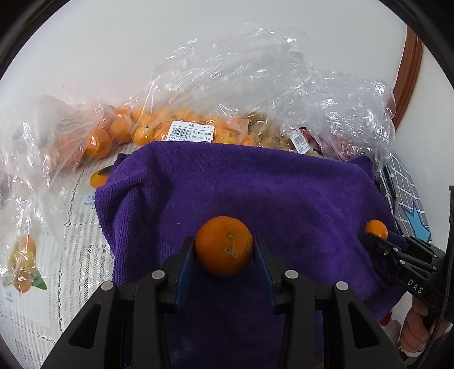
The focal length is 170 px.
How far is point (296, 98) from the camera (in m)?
0.231
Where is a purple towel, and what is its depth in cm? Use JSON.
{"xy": [311, 206], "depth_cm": 19.0}
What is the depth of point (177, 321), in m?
0.096
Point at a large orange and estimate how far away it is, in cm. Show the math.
Location: (223, 240)
Edges: (208, 220), (240, 271)
Size in pixels = √((240 - 208)² + (271 - 220)²) = 60 px
True size ≈ 4.0 cm
Depth = focal length × true size / size in pixels = 170 × 4.0 / 60 = 11.3 cm
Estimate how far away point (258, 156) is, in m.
0.189
